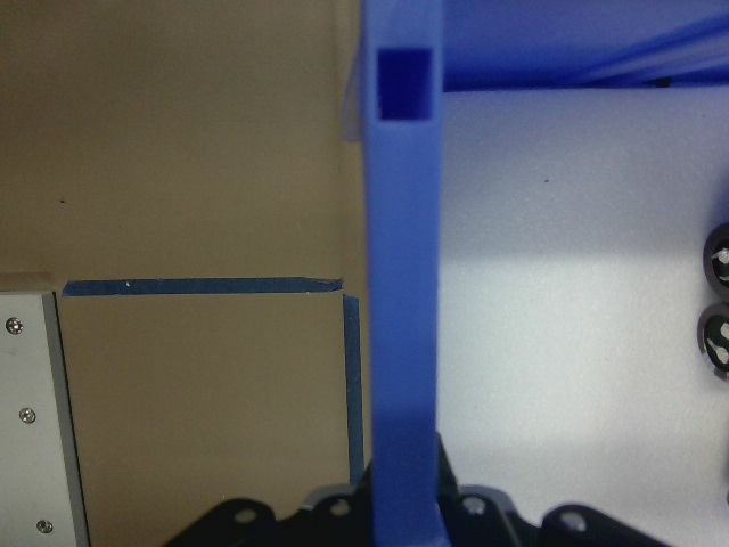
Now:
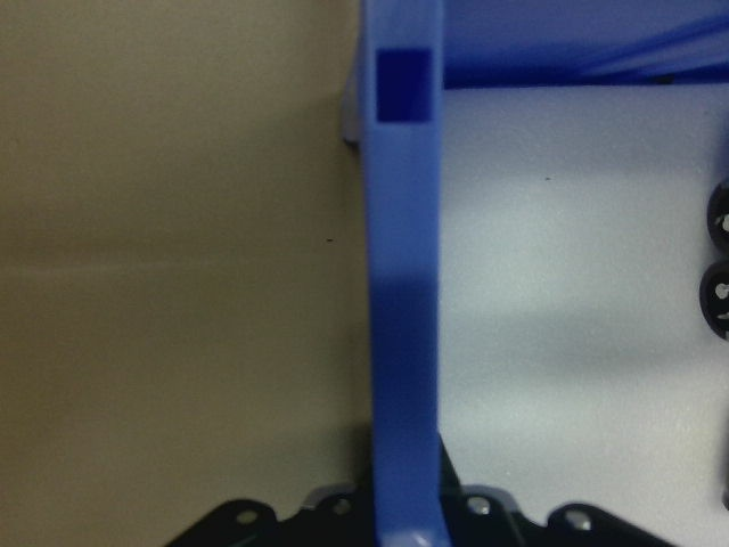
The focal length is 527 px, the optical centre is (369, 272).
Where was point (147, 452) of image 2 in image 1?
[170, 22]
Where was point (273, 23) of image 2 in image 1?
out of view
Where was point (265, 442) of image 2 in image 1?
[258, 23]
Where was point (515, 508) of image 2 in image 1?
on the gripper
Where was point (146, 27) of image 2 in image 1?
out of view
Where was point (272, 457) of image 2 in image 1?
[263, 36]
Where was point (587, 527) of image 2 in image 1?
on the gripper
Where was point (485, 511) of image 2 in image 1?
on the gripper
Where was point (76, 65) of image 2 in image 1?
out of view
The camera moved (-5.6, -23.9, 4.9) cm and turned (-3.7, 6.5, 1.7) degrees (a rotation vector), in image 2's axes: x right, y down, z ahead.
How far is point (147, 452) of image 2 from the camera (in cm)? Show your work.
Match in image 1: (170, 22)
Lens distortion: small
Without the rotation = (170, 22) rotated by (3.7, -6.5, -1.7) degrees = (81, -29)
Parallax in y = -29 - 452 = -481 px
Pixels from centre = -29 - 272 = -301 px
Depth = (focal length · move down - pixels from centre · move ahead) / parallax = (527 · (-23.9) - (-301) · 4.9) / (-481) = (-12595.3 - (-1474.9)) / (-481) = -11120.4 / (-481) = 23.1 cm
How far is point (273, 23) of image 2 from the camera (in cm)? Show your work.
Match in image 1: out of view, so can't triangulate
Estimated depth ≈ 19.7 cm
